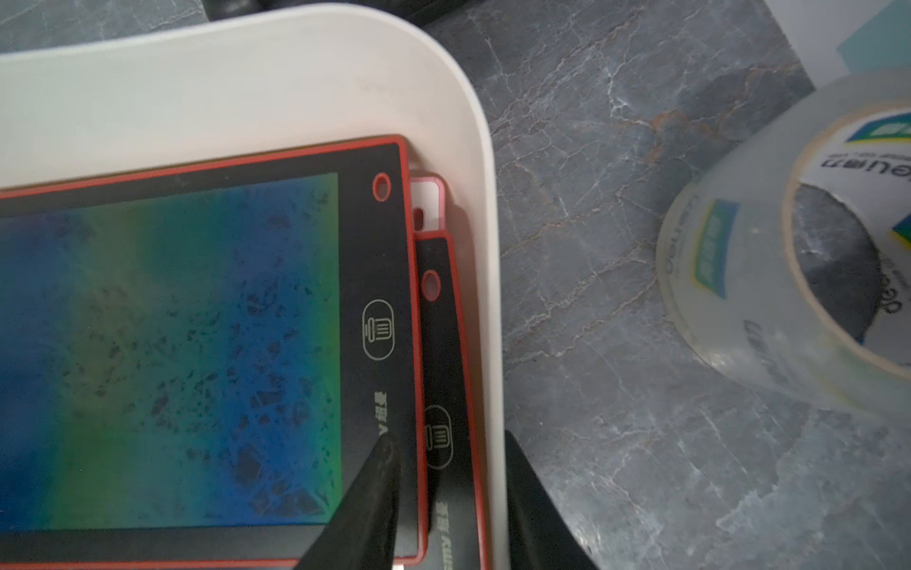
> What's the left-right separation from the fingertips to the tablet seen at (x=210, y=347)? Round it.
left: 0.09 m
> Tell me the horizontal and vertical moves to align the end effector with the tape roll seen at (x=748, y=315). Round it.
right: 0.10 m, then up: 0.03 m
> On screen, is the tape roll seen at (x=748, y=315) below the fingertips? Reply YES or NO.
NO
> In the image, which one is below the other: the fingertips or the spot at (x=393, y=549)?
the spot at (x=393, y=549)
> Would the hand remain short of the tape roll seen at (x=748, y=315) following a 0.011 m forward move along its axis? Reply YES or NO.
YES
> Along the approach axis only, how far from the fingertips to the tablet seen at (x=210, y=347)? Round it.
approximately 0.03 m
